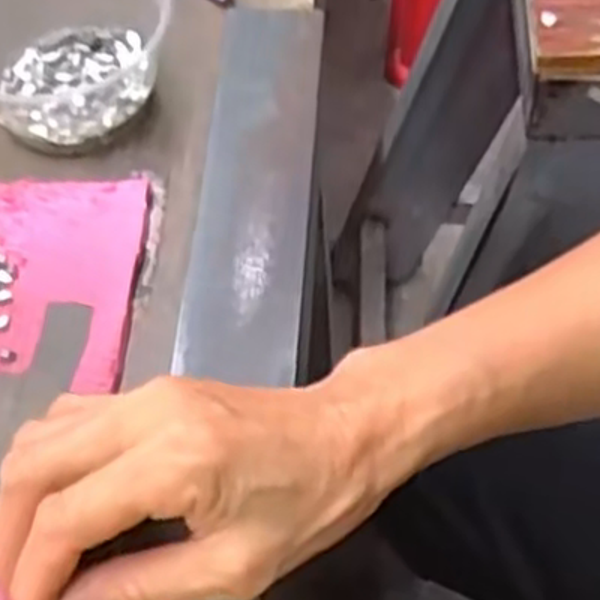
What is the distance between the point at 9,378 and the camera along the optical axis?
1.255 ft

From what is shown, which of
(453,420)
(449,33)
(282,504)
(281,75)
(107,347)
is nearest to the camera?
(282,504)

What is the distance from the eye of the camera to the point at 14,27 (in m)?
0.478

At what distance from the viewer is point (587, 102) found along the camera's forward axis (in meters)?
0.562

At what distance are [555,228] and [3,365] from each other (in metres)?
0.390

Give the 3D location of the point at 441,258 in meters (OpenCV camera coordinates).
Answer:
(0.189, -0.055, 1.306)

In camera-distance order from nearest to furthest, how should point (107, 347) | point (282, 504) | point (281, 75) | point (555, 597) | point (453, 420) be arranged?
point (282, 504), point (453, 420), point (107, 347), point (281, 75), point (555, 597)

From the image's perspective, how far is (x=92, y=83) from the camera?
473mm

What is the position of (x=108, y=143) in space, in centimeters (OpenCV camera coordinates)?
(-9.0, -7.3, 46.5)

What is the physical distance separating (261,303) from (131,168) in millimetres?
102

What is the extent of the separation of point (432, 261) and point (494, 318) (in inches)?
37.97

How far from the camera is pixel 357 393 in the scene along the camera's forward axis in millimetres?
329

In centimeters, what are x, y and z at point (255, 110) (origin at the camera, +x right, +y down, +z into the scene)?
(-2.1, -8.9, 46.2)

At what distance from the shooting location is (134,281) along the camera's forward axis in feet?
1.347

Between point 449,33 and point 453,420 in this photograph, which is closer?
point 453,420

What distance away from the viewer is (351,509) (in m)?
0.309

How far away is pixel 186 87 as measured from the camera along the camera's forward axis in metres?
0.482

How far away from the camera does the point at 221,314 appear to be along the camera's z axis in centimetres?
40.2

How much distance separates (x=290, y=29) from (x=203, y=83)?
5.3 centimetres

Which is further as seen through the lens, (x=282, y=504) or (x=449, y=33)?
(x=449, y=33)

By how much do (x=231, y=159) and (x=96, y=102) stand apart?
0.071m

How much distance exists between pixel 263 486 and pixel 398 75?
1.321 metres
